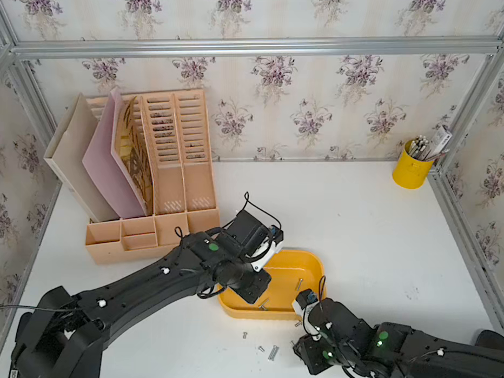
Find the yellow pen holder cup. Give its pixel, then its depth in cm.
(410, 171), 111.5 cm
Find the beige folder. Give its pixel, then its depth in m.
(67, 151), 0.848 m
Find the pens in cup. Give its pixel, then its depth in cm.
(430, 150), 109.3 cm
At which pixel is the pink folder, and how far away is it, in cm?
(124, 201), 97.4 cm
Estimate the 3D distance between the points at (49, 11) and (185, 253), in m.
0.715
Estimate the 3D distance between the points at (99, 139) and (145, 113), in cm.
19.4
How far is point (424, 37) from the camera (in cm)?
97.8
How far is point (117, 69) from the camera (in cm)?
104.7
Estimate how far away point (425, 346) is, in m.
0.566
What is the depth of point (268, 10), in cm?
93.5
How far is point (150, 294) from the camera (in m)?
0.504
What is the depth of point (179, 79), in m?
1.068
